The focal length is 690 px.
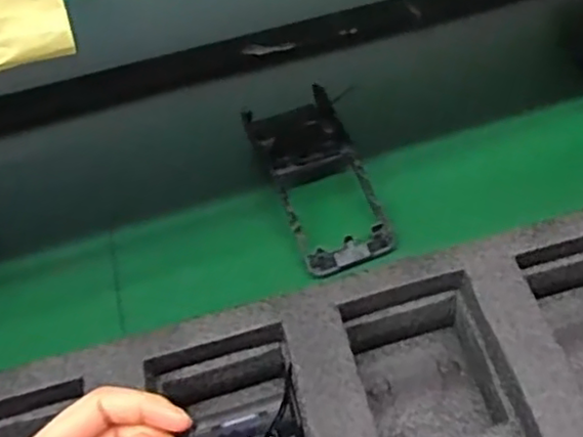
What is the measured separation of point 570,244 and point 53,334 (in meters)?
0.38

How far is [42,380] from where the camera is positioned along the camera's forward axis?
0.42 metres

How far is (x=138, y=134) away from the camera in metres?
0.72

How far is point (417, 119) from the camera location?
0.70 m

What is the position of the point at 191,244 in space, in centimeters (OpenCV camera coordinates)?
(-8.2, 2.0, 58.8)

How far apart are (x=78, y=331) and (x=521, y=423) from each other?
0.33 m

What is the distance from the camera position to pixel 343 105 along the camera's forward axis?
2.289ft

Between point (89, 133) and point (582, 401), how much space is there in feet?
1.75

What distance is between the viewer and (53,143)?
27.77 inches

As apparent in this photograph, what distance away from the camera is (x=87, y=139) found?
714mm

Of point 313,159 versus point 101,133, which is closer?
point 313,159

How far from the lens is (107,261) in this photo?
581mm

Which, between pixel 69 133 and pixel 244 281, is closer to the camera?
pixel 244 281

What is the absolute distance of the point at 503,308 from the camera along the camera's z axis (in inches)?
15.84

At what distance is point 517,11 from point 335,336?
17.61 inches

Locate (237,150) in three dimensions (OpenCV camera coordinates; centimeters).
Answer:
(-5.4, -7.0, 71.7)

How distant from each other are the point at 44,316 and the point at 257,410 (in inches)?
7.77

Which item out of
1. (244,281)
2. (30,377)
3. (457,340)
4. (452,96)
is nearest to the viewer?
(30,377)

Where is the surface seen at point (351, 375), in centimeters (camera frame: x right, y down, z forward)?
(3.5, 8.8, 39.3)

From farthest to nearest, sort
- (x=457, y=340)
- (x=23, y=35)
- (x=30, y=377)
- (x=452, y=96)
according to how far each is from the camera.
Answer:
(x=452, y=96)
(x=457, y=340)
(x=30, y=377)
(x=23, y=35)

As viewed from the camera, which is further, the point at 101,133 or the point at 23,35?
the point at 101,133

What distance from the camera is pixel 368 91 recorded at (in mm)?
705

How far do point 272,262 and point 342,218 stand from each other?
0.221 feet
